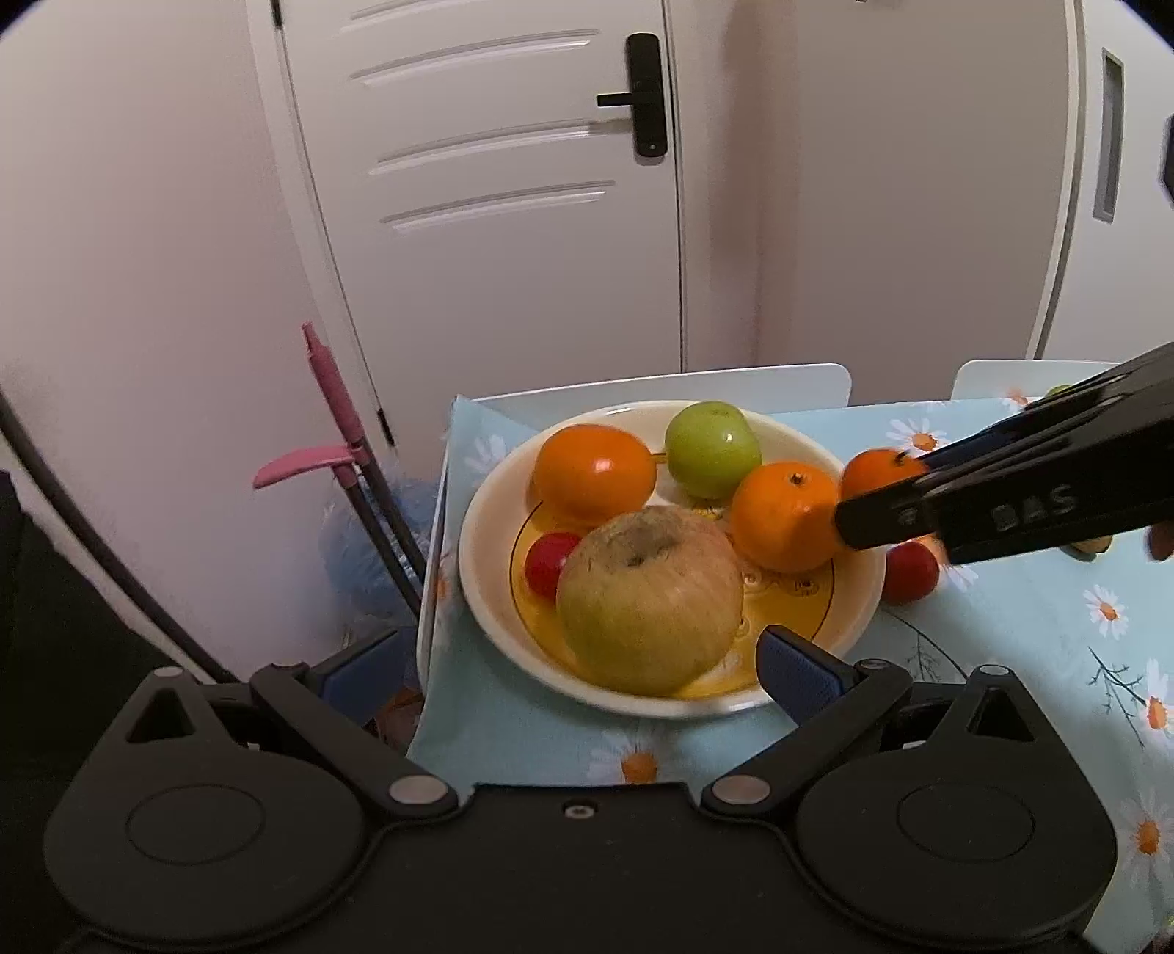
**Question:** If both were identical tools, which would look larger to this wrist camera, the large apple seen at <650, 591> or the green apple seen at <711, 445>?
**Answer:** the large apple

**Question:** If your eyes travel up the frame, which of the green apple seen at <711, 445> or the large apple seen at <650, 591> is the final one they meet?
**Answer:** the green apple

